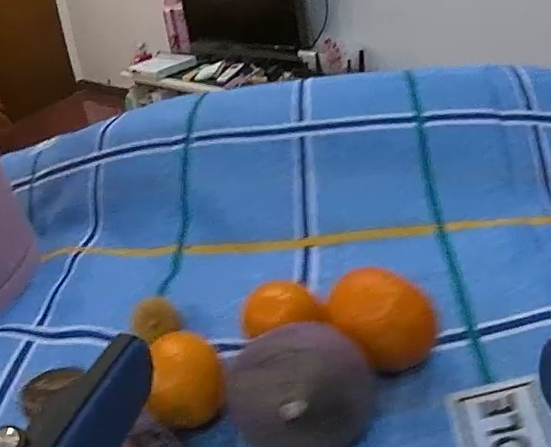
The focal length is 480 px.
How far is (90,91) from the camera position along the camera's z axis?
3.957 metres

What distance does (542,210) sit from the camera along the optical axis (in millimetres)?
255

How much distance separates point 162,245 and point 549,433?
0.240 meters

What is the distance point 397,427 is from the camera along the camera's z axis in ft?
0.542

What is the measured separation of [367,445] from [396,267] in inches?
4.18

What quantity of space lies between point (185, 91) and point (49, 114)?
95.59 inches

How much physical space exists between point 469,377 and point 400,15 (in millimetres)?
1495

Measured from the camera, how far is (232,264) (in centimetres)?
27.0

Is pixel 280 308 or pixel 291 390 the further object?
pixel 280 308

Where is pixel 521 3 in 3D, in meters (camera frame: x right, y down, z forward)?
(0.680, -0.627, 1.099)

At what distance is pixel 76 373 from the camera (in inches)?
7.49

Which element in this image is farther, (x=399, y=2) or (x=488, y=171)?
(x=399, y=2)

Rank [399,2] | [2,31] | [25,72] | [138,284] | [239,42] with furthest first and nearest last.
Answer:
[25,72] → [2,31] → [239,42] → [399,2] → [138,284]

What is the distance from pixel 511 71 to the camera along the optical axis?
295 mm

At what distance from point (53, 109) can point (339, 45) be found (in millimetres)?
3114

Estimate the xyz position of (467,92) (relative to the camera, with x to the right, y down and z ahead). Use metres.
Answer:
(0.129, -0.090, 0.294)

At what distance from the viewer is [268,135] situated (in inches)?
12.25

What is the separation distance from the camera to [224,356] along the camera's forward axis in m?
0.211

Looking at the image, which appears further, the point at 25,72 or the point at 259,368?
the point at 25,72

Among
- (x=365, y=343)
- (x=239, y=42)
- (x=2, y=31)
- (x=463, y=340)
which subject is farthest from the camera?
(x=2, y=31)

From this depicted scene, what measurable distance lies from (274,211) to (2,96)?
4253mm

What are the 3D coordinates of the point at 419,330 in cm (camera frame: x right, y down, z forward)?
(5.4, 4.2, 17.2)

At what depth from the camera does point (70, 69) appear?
3.964m
